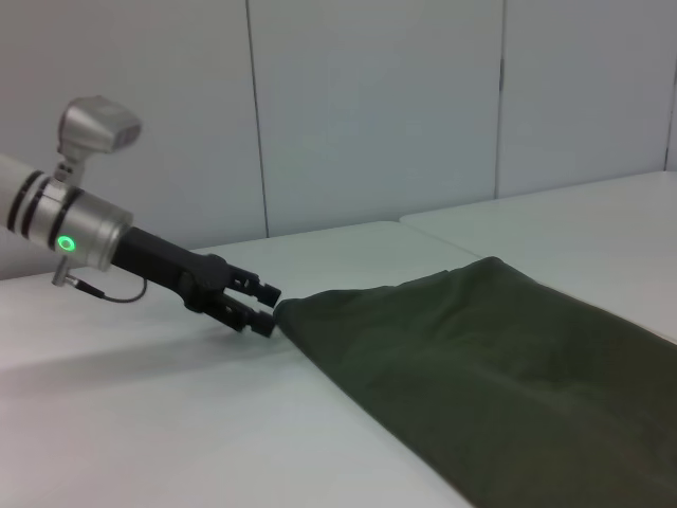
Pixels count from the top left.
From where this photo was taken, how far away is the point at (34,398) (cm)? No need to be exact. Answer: 51
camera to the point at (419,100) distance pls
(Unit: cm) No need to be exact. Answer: 94
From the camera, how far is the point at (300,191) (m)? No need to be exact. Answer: 0.91
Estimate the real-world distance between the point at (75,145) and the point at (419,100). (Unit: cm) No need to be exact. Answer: 57
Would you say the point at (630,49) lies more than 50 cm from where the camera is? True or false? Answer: true
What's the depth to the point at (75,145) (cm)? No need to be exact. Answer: 49
